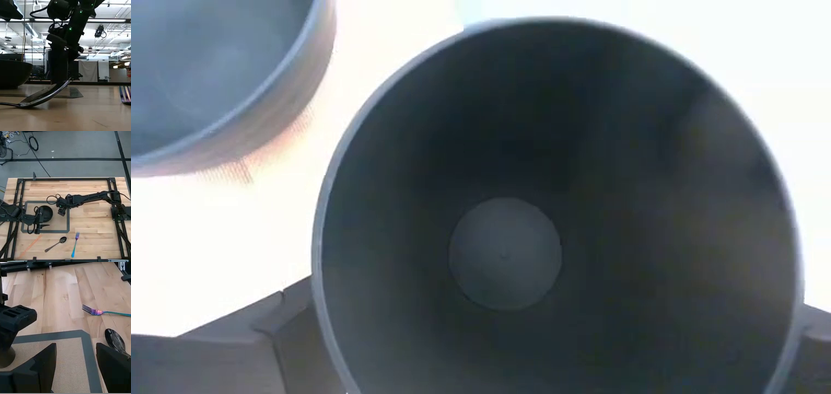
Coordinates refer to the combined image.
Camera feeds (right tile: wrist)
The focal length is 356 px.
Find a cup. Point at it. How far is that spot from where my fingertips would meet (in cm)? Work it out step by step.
Where the fingertips would meet: pixel (512, 259), depth ≈ 10.9 cm
Cup: pixel (558, 220), depth ≈ 15.3 cm
Ahead = object depth − fingertip depth = 15.3 − 10.9 = 4.4 cm
Right of the fingertips ≈ 2.4 cm
Down from the fingertips ≈ -0.9 cm
Total distance = √(ahead² + right² + down²) = √(4.4² + 2.4² + (-0.9)²) = 5.1 cm
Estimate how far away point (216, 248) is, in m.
0.173
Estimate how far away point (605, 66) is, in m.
0.073
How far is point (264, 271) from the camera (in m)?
0.173
